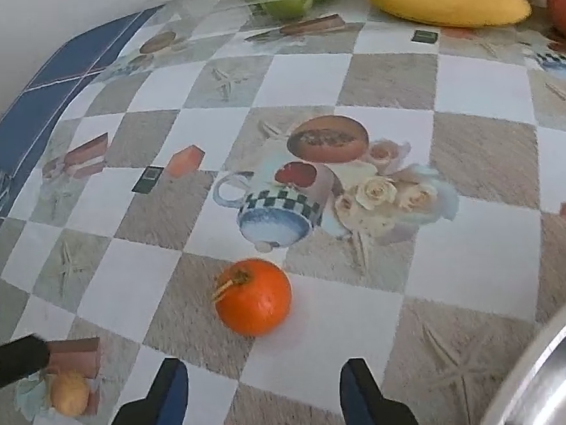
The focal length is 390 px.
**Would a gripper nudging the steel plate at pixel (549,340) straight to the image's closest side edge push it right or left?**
right

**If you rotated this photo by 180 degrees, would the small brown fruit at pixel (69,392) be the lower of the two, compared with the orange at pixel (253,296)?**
no

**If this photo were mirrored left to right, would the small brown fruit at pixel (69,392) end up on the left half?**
no

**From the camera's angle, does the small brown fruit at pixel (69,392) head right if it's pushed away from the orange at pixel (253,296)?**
no

